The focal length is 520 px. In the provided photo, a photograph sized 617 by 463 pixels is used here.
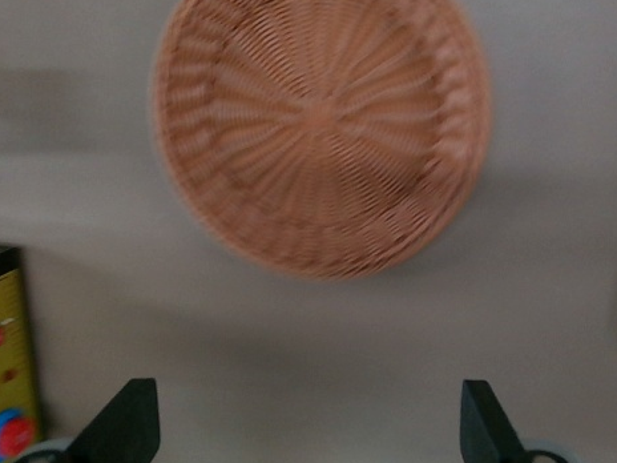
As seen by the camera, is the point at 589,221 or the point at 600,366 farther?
the point at 600,366

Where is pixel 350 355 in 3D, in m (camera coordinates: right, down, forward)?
(0.046, 0.134, 0.559)

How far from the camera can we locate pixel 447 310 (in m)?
0.52

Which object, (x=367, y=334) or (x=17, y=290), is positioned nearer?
(x=367, y=334)

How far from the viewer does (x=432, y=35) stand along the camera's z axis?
16.61 inches

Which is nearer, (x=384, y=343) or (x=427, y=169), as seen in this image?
(x=427, y=169)

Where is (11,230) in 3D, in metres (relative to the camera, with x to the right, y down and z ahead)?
(-0.330, -0.001, 0.602)

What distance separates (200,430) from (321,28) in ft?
1.56

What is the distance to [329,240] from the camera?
19.51 inches

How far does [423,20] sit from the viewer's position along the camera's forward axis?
0.42m

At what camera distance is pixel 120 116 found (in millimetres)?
533

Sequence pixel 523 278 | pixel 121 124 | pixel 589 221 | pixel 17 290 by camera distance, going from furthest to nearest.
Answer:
pixel 17 290 > pixel 121 124 > pixel 523 278 > pixel 589 221

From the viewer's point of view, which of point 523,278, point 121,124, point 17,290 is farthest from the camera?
point 17,290

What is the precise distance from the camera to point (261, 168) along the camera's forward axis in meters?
0.51

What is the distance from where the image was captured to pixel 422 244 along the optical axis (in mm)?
446

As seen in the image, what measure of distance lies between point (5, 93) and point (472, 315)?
0.53 metres

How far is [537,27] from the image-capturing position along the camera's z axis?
16.58 inches

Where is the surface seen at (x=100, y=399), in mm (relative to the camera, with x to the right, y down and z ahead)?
(-251, 204, 651)

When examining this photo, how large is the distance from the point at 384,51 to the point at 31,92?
0.36 metres

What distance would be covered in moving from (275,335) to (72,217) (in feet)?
0.84

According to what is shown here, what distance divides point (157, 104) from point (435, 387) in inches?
15.68

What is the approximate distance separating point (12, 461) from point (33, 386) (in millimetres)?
81

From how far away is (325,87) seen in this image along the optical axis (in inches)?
18.53
